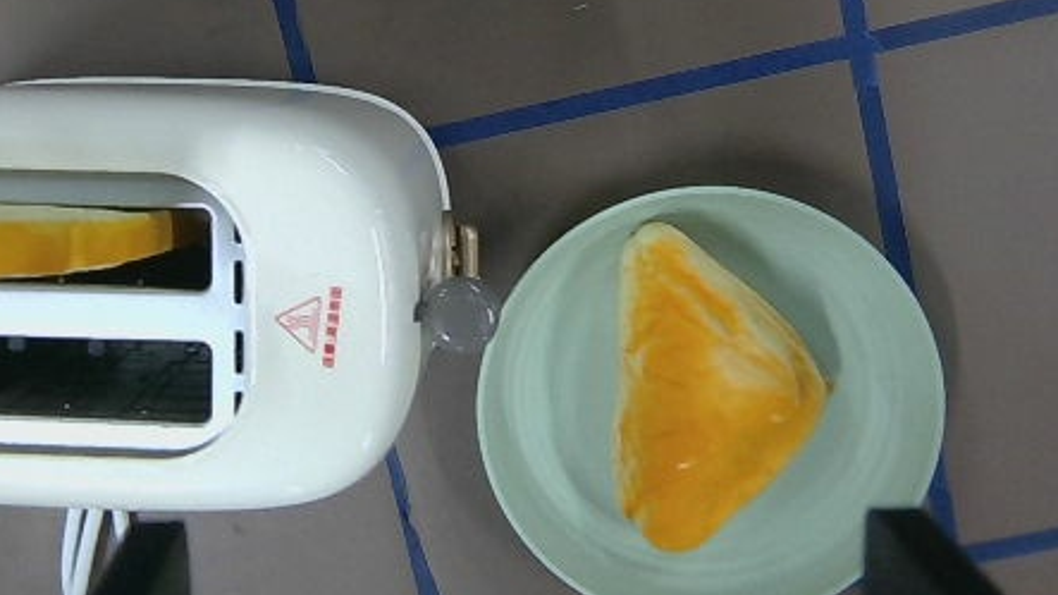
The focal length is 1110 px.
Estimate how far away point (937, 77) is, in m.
0.475
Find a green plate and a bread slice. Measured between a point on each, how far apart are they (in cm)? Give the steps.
Green plate: at (791, 553), depth ≈ 49.8 cm
Bread slice: at (722, 400), depth ≈ 44.8 cm
Gap in the image plane ≈ 9.2 cm
Depth gap = 49.8 - 44.8 = 5.0 cm
Distance = sqrt(gap in the image plane^2 + depth gap^2) = sqrt(9.2^2 + 5.0^2) = 10.5 cm
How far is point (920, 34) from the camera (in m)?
0.473
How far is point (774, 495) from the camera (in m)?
0.498
